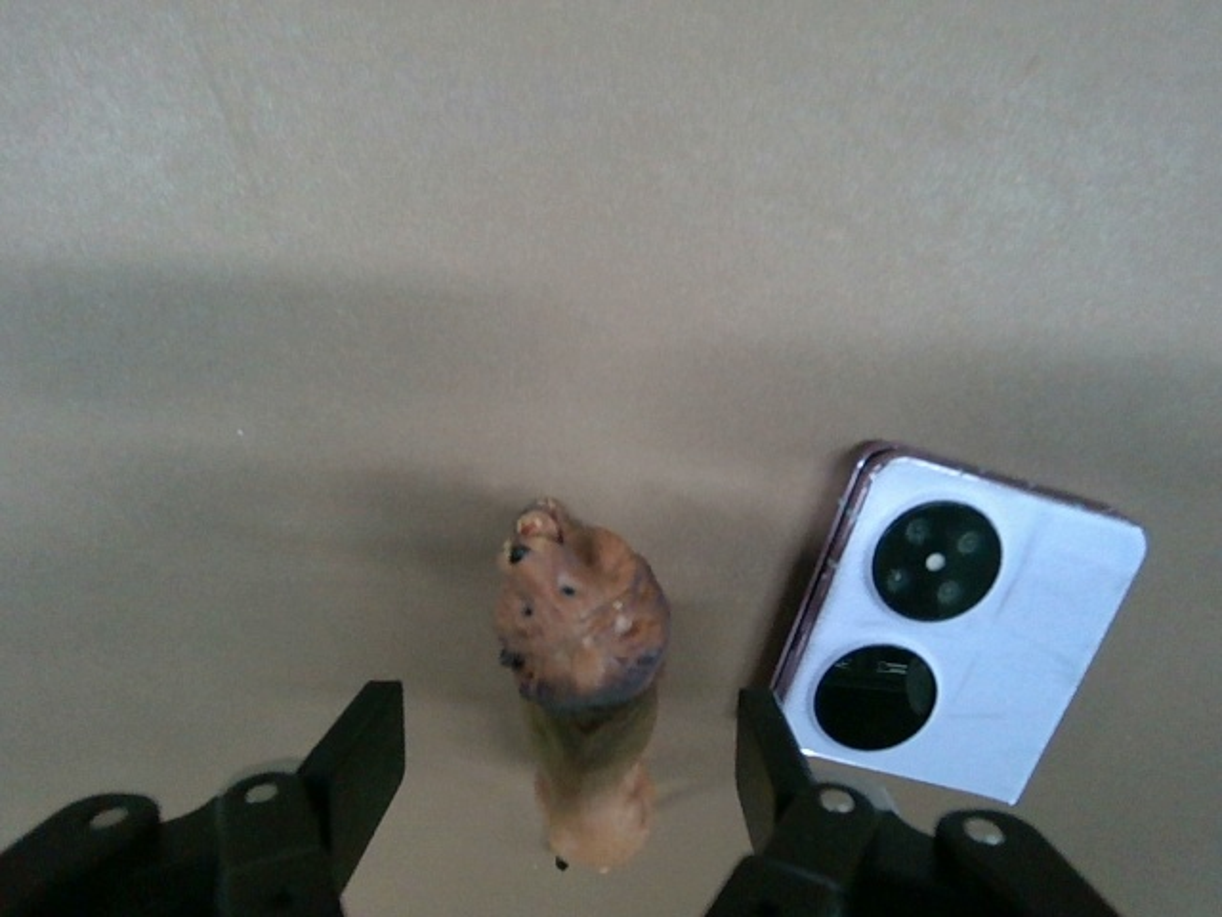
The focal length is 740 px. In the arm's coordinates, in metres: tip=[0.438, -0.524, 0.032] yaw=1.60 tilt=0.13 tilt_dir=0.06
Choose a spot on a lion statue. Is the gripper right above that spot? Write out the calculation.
Lion statue: at (579, 681)
Going straight down, the gripper lands at: (570, 746)
Error right in the image ≈ 0.004 m
Error up in the image ≈ 0.029 m
Image right, in the arm's axes = (cos(yaw), sin(yaw)) = (cos(1.60), sin(1.60)) = (-0.029, 1.000)
Image up, in the arm's axes = (-sin(yaw), cos(yaw)) = (-1.000, -0.029)
Move = error right × image right + error up × image up = 0.004 × (-0.029, 1.000) + 0.029 × (-1.000, -0.029) = (-0.029, 0.003) m
Target = tip + move = (0.438, -0.524) + (-0.029, 0.003) = (0.409, -0.521) m
Distance to move = √((-0.029)² + 0.003²) = 0.029 m
Lined up (within 0.02 m)? 0.029 ≥ 0.02, so no
